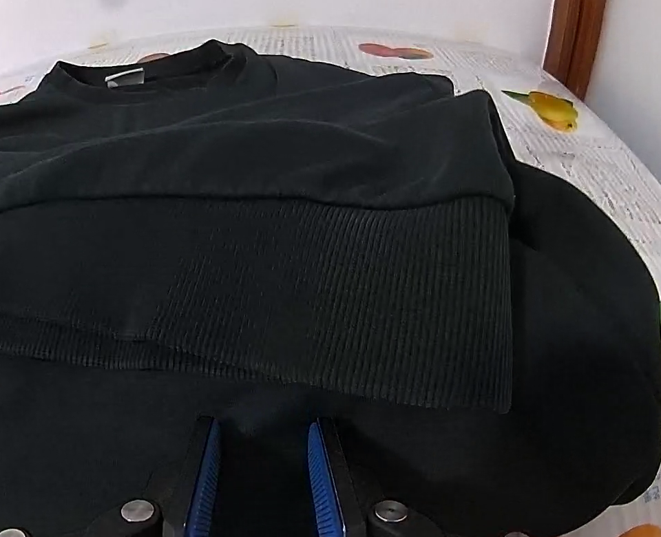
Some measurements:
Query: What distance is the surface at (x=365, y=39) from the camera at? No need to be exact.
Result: 0.45 m.
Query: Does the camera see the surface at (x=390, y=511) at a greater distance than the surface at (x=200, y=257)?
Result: No.
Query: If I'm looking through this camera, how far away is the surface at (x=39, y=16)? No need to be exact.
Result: 0.42 m.
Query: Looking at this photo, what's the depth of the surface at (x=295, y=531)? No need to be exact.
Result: 0.11 m.
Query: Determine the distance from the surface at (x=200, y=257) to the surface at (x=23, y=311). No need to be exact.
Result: 0.07 m.
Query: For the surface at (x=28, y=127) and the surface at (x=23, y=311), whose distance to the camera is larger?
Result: The surface at (x=28, y=127).
